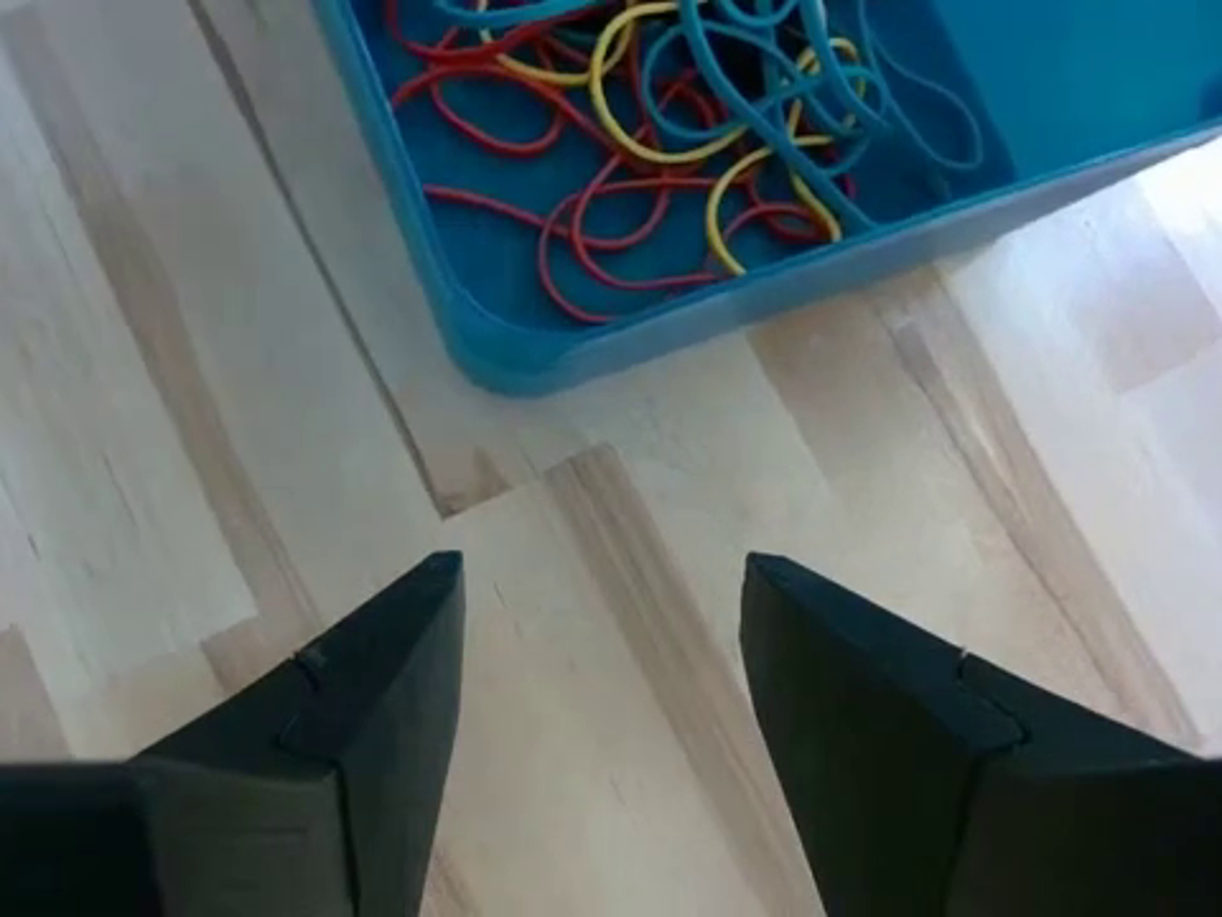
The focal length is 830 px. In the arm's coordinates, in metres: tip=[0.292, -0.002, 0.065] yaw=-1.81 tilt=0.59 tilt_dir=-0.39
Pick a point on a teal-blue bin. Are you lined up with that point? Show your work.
Teal-blue bin: at (1101, 85)
Where the gripper would land: (553, 618)
Offset right in the image ≈ 0.142 m
Offset up in the image ≈ 0.136 m
Image right, in the arm's axes = (cos(yaw), sin(yaw)) = (cos(-1.81), sin(-1.81)) = (-0.237, -0.972)
Image up, in the arm's axes = (-sin(yaw), cos(yaw)) = (0.972, -0.237)
Move = offset right * image right + offset up * image up = 0.142 * (-0.237, -0.972) + 0.136 * (0.972, -0.237) = (0.099, -0.170) m
Goal = tip + move = (0.292, -0.002) + (0.099, -0.170) = (0.391, -0.172) m
Length of the move = sqrt(0.099^2 + (-0.170)^2) = 0.197 m
Lined up (within 0.02 m)? 0.197 >= 0.02, so no
